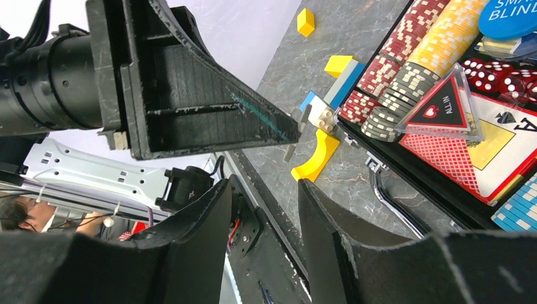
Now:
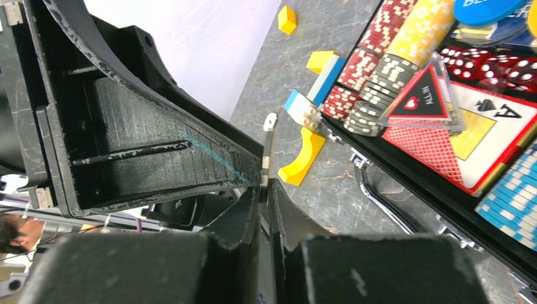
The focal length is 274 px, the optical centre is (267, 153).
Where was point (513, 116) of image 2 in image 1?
[533, 129]
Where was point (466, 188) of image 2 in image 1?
[482, 197]
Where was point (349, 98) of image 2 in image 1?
[367, 103]
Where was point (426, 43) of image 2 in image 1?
[448, 54]
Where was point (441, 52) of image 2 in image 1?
[463, 63]
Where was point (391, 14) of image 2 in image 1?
[414, 23]
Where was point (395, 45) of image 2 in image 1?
[417, 54]
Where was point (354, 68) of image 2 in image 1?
[374, 74]
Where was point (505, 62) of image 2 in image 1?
[528, 77]
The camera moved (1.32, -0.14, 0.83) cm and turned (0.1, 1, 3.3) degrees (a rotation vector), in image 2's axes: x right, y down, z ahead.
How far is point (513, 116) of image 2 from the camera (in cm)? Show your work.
Match in image 1: (533, 129)
Lens distortion: small
Without the rotation = (533, 129) rotated by (-0.1, -1, -3.3) degrees = (522, 115)
Disparity in x = 522 - 513 = 9 px, too small to triangulate
Estimated depth ≈ 16.9 cm
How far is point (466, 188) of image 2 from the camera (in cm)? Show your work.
Match in image 1: (482, 197)
Lens distortion: small
Without the rotation = (482, 197) rotated by (-0.1, -1, -3.3) degrees = (477, 185)
Disparity in x = 477 - 466 = 11 px
Pixels from centre = 477 - 267 = 210 px
Depth = (focal length · move right - pixels from centre · move ahead) / disparity = (274 · 1.32 - 210 · 0.83) / 11 = (361.68 - 174.3) / 11 = 187.38 / 11 = 17.0 cm
